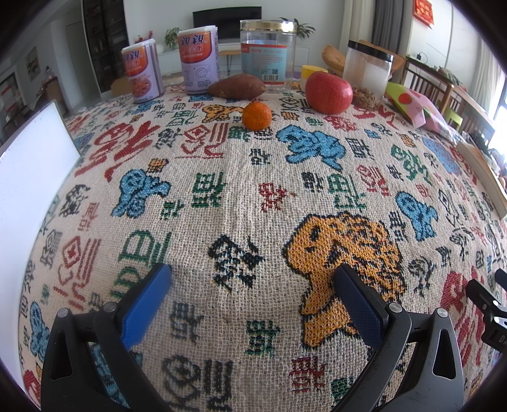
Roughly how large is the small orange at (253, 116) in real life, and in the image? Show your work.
Actual size ≈ 3.1 cm
Edge pixels: (241, 116), (272, 116)
Size in the image = 272 - 241 = 31 px
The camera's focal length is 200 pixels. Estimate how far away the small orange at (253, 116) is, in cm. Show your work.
Distance = focal length × actual size / size in the image = 200 × 3.1 / 31 = 20.0 cm
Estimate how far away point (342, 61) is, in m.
1.288
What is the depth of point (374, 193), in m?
0.147
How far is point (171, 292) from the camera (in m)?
0.102
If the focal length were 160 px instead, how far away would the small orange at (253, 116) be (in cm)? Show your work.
Distance = focal length × actual size / size in the image = 160 × 3.1 / 31 = 16.0 cm
